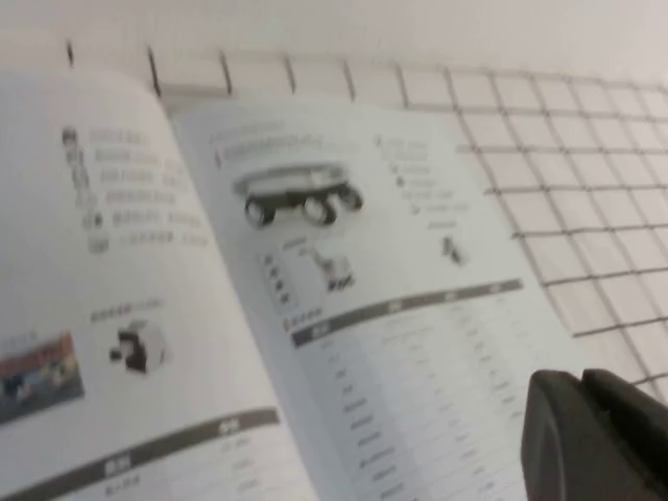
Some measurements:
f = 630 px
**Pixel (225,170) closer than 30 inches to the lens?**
yes

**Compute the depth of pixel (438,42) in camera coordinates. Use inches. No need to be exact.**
roughly 20 inches

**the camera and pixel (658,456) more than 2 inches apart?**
yes

